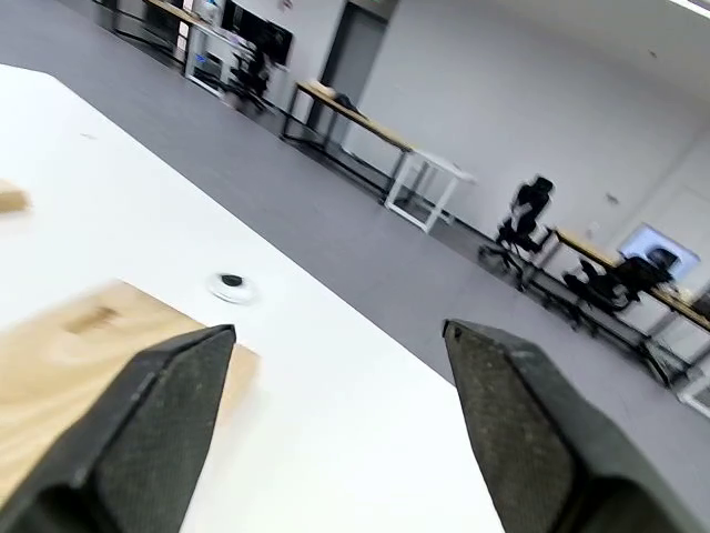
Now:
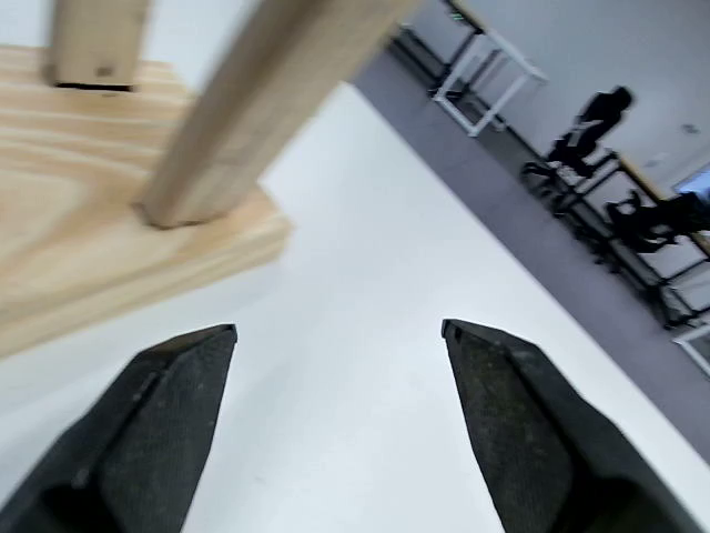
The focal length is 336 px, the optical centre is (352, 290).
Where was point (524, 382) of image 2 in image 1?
on the gripper
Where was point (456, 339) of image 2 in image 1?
on the gripper
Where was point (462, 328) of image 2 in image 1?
on the gripper
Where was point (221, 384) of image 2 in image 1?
on the gripper
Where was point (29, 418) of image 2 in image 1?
out of view
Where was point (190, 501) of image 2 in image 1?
on the gripper
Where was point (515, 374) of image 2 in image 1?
on the gripper
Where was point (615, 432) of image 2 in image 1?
on the gripper
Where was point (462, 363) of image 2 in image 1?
on the gripper
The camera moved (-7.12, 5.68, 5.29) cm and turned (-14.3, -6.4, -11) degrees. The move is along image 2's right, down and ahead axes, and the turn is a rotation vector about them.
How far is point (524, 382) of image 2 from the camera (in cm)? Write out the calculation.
Same point in image 1: it moves with the camera, so can't triangulate
Depth ≈ 6.3 cm
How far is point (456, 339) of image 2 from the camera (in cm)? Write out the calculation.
Same point in image 1: it moves with the camera, so can't triangulate
Depth ≈ 9.4 cm
